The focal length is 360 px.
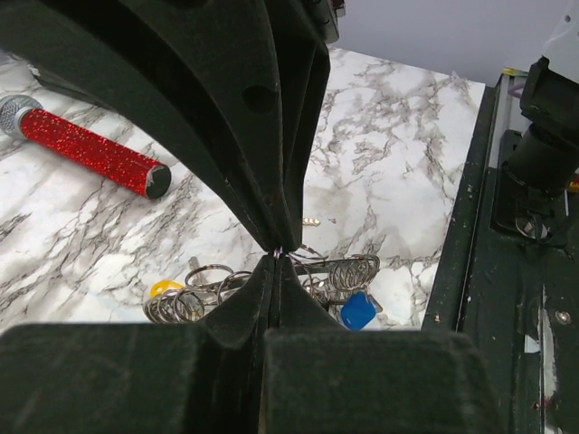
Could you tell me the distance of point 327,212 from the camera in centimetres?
36.8

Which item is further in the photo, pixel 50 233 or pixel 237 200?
pixel 50 233

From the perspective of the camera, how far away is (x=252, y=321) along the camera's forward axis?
0.267 ft

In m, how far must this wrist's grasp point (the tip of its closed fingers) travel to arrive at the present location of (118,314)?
0.194

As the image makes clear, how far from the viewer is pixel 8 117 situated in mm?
391

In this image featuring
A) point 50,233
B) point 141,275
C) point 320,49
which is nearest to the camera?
point 320,49

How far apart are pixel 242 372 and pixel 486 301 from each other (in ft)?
1.035

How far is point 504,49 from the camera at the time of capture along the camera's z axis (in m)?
0.590

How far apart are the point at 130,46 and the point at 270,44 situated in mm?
30

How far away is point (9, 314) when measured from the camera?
276mm

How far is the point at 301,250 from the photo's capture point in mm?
334

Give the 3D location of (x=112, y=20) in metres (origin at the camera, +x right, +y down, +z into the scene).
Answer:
(-0.035, -0.040, 0.069)

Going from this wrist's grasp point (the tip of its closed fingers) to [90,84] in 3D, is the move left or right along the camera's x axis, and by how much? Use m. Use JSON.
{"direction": "left", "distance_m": 0.039}

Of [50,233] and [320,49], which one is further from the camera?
[50,233]

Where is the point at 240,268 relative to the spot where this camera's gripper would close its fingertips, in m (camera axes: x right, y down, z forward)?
(-0.040, 0.023, 0.167)

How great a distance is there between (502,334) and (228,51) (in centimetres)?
31.1

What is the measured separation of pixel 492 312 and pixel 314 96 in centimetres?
26.5

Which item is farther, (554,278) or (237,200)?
(554,278)

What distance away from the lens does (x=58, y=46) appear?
6.7cm

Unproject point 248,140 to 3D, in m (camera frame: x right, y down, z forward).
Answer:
(-0.012, -0.022, 0.096)

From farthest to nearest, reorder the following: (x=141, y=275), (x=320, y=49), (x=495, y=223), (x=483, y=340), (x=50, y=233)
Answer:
1. (x=495, y=223)
2. (x=50, y=233)
3. (x=141, y=275)
4. (x=483, y=340)
5. (x=320, y=49)

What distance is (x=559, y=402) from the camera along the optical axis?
0.249 meters

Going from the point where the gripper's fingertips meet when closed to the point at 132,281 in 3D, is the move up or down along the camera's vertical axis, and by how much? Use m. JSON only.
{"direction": "down", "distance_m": 0.033}

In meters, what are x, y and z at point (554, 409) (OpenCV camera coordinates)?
(0.184, 0.132, 0.246)

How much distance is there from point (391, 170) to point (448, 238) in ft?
0.356

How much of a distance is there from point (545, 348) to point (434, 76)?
0.472m

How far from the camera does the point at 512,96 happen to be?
557 mm
